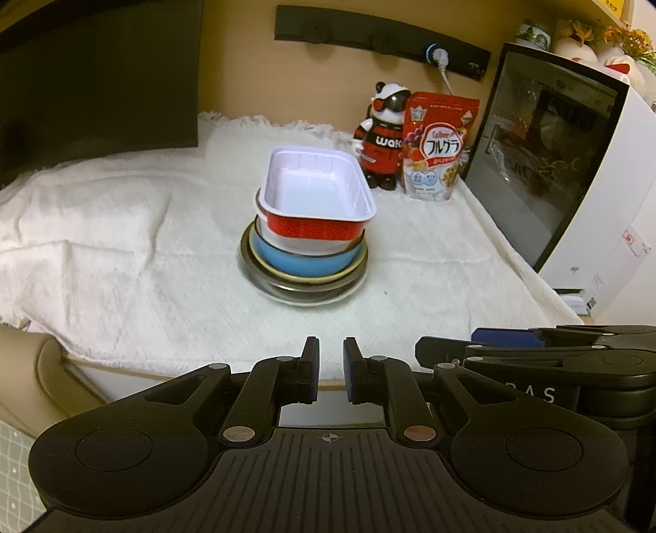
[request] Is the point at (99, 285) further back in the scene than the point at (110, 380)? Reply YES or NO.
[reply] YES
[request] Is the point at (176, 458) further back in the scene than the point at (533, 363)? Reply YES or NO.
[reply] NO
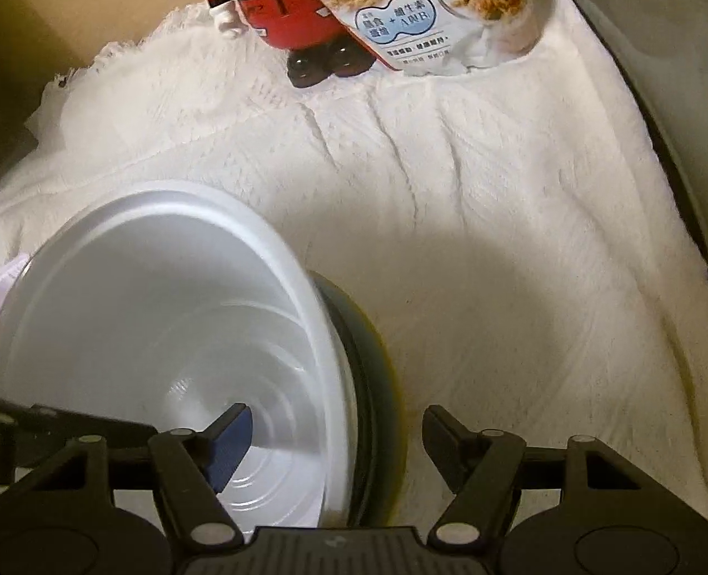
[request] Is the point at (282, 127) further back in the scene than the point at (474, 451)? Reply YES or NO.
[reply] YES
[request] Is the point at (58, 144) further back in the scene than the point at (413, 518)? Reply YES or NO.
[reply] YES
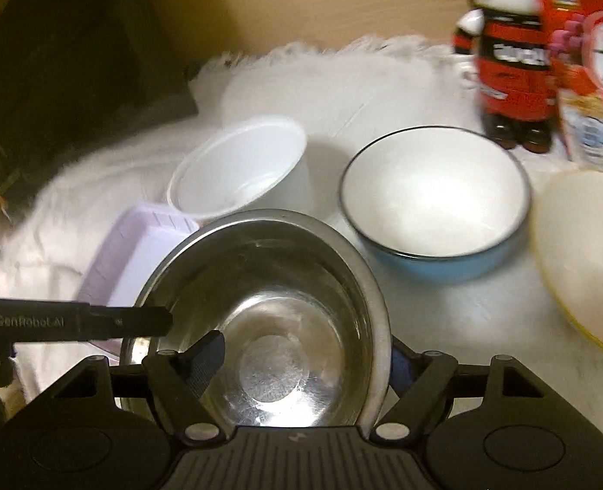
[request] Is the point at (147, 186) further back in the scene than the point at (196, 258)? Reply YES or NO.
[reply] YES
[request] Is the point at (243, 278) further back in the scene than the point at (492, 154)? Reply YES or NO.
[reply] NO
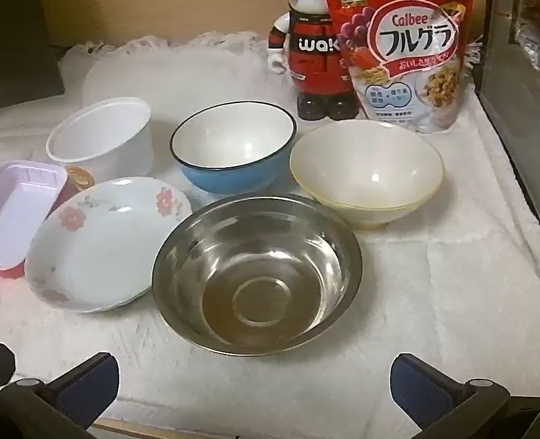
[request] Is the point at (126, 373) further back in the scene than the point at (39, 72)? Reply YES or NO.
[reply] NO
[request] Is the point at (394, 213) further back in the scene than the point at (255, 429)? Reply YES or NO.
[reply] YES
